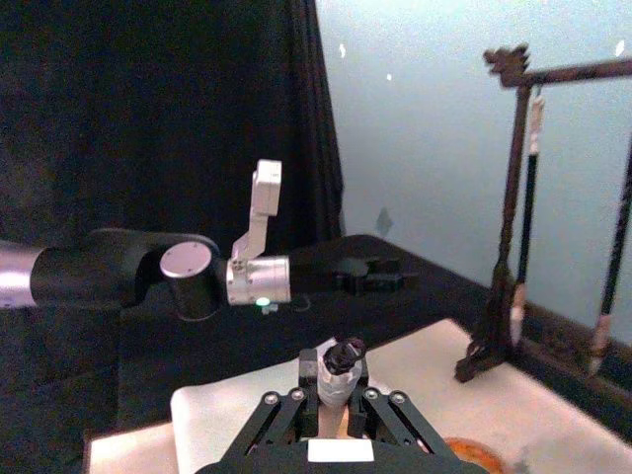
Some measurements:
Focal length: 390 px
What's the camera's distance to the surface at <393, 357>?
20.6 in
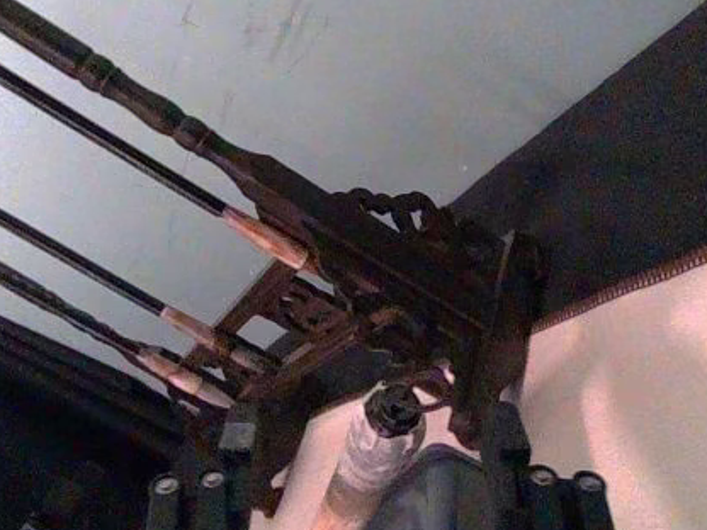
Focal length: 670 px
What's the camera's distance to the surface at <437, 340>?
10.5 in
